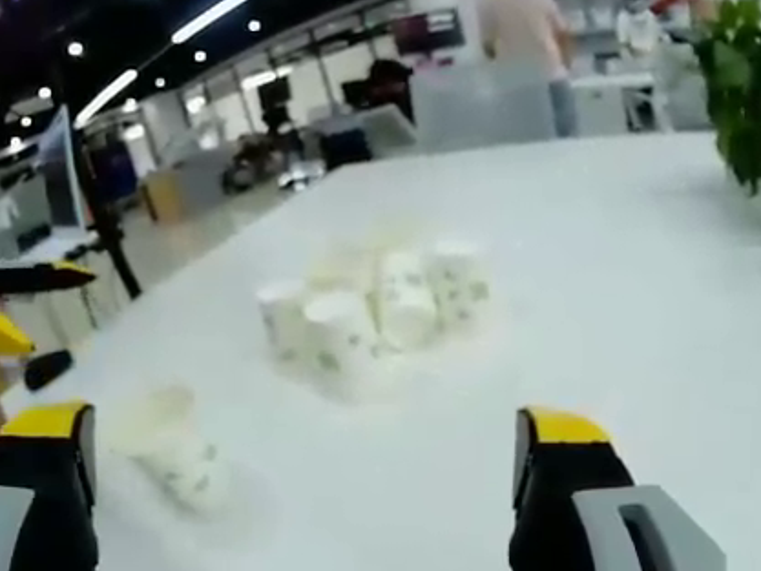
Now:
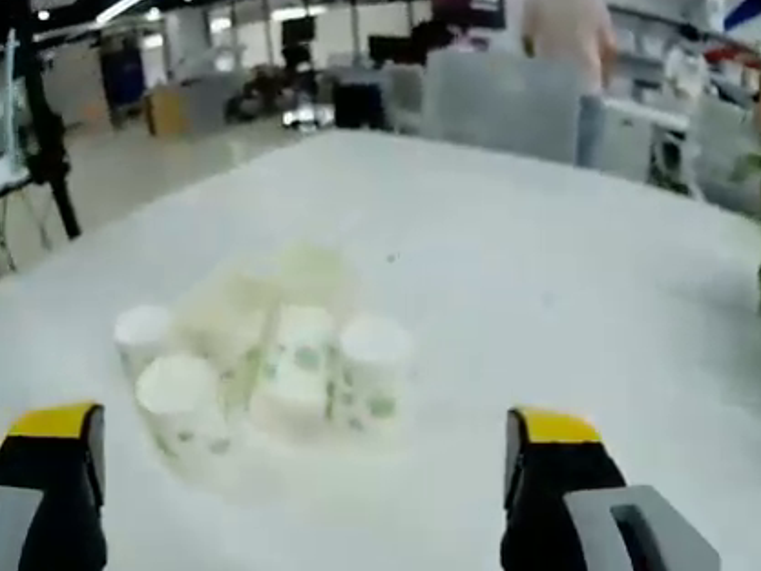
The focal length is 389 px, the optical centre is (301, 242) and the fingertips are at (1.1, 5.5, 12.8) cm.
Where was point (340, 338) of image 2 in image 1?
[434, 249]
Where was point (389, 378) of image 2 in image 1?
[478, 265]
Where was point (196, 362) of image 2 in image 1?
[340, 293]
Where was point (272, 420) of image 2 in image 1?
[402, 330]
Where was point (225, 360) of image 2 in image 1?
[359, 291]
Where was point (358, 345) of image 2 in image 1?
[450, 249]
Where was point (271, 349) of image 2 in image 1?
[384, 285]
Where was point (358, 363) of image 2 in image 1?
[455, 258]
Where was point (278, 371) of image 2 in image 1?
[396, 291]
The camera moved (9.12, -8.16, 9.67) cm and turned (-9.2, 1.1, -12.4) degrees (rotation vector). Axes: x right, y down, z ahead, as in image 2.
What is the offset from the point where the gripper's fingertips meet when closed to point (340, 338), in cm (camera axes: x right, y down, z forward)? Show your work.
In image 1: (434, 249)
Lens distortion: small
Without the rotation = (434, 249) rotated by (9.2, -1.1, 12.4) degrees = (428, 215)
Shift in y = 215 - 338 = -123 px
Pixels from centre = 215 - 242 = -27 px
Depth = (focal length × move down - pixels from centre × move ahead) / shift = (389 × (-8.16) - (-27) × 9.67) / (-123) = (-3174.24 - (-261.09)) / (-123) = -2913.15 / (-123) = 23.7 cm
Right of the camera ≈ 2.4 cm
Down from the camera ≈ 6.0 cm
From the fingertips = (right, down, depth) - fingertips = (2.4, 6.0, 23.7) - (1.1, 5.5, 12.8) = (1.3, 0.5, 10.9) cm
Is that point where the fingertips would close? no
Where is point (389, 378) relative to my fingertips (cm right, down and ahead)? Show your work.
In image 1: (478, 265)
Lens distortion: small
Without the rotation = (478, 265) rotated by (9.2, -1.1, 12.4) degrees = (466, 239)
Shift in y = 239 - 378 = -139 px
Pixels from centre = 239 - 242 = -3 px
Depth = (focal length × move down - pixels from centre × move ahead) / shift = (389 × (-8.16) - (-3) × 9.67) / (-139) = (-3174.24 - (-29.01)) / (-139) = -3145.23 / (-139) = 22.6 cm
Right of the camera ≈ 5.5 cm
Down from the camera ≈ 8.5 cm
From the fingertips = (right, down, depth) - fingertips = (5.5, 8.5, 22.6) - (1.1, 5.5, 12.8) = (4.4, 3.0, 9.8) cm
Is that point where the fingertips would close? no
